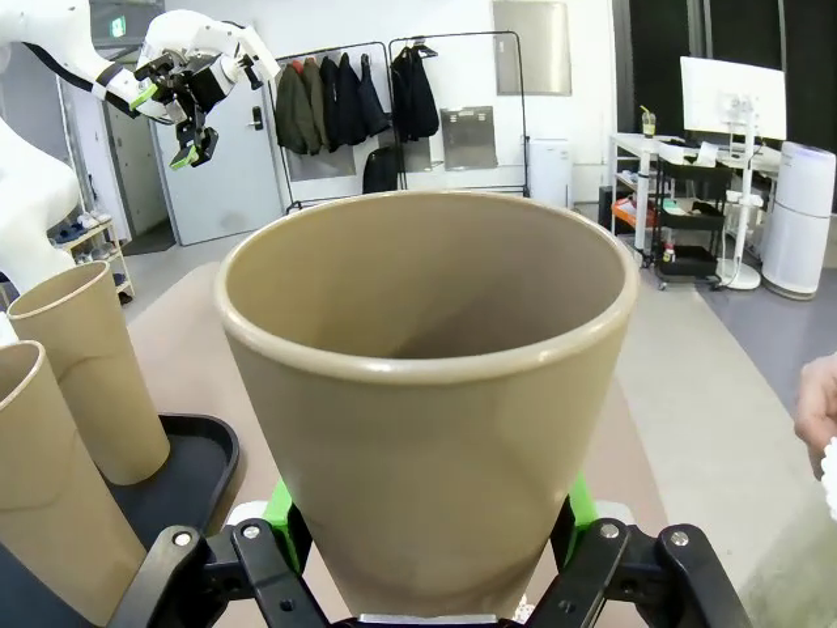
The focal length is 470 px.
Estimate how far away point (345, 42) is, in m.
3.233
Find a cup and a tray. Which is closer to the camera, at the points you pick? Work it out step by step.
Cup: pixel (425, 339), depth ~ 13.5 cm
Tray: pixel (181, 496), depth ~ 30.0 cm
Depths: 13.5 < 30.0
Closer: cup
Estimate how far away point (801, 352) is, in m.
1.685
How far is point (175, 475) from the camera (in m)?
0.319
